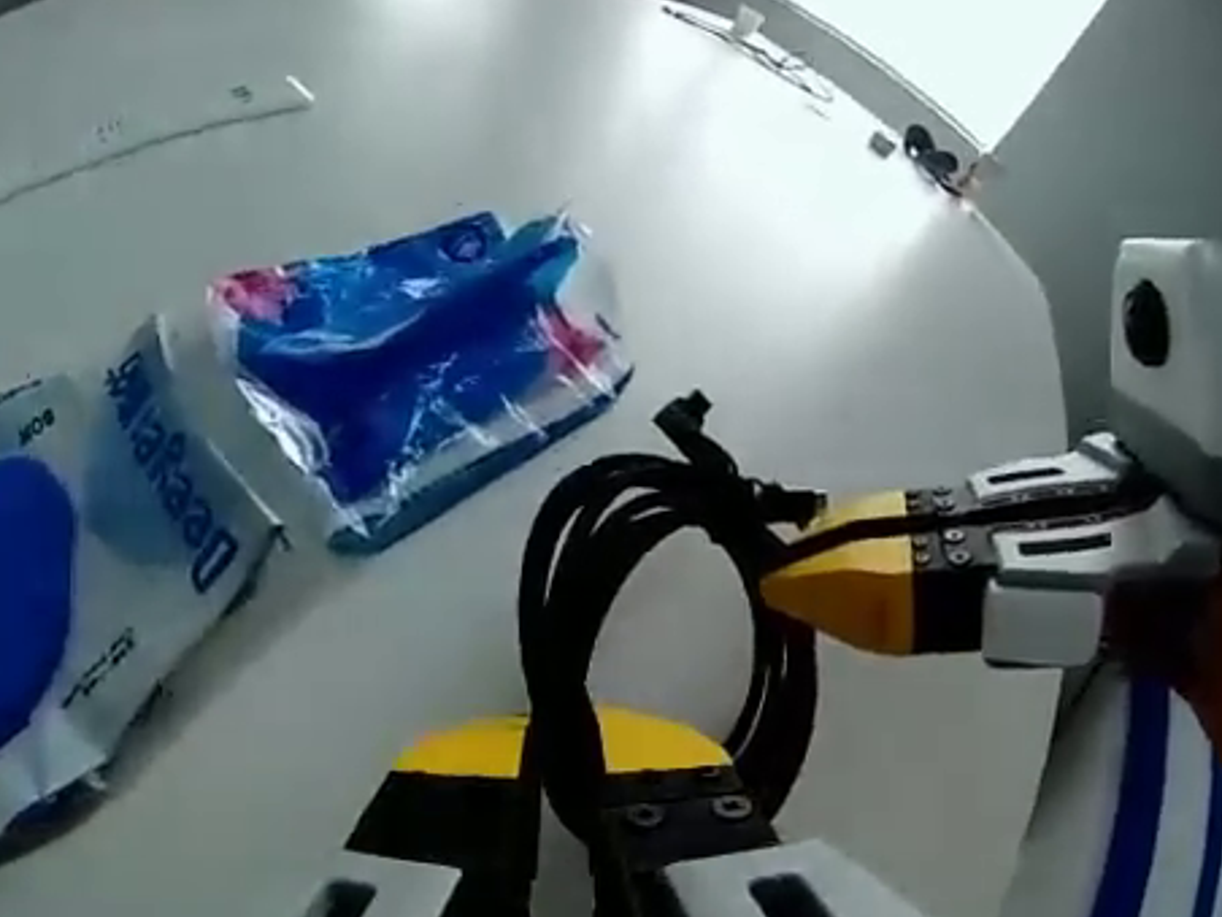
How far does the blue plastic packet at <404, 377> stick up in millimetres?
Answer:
Approximately 37 mm.
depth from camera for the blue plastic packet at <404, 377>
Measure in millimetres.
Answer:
Approximately 171 mm.
